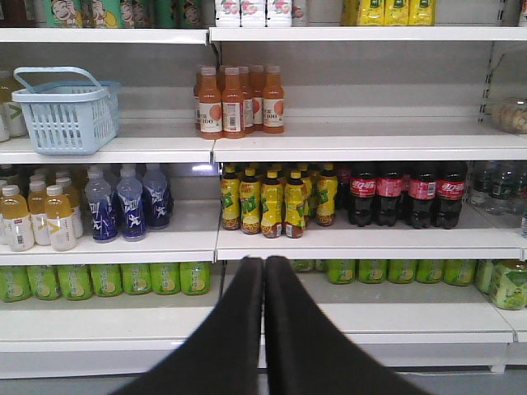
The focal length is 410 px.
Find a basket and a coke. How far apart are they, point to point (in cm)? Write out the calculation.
Basket: at (72, 115), depth ≈ 96.8 cm
Coke: at (449, 189), depth ≈ 122.8 cm
Difference in the image plane ≈ 102.6 cm
Depth difference = 122.8 − 96.8 = 26.0 cm
Distance = √(difference in the image plane² + depth difference²) = √(102.6² + 26.0²) = 105.8 cm
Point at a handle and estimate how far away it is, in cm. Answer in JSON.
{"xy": [19, 70], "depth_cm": 93.9}
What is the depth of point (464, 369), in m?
1.285
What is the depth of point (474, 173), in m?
1.436
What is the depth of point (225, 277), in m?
1.481
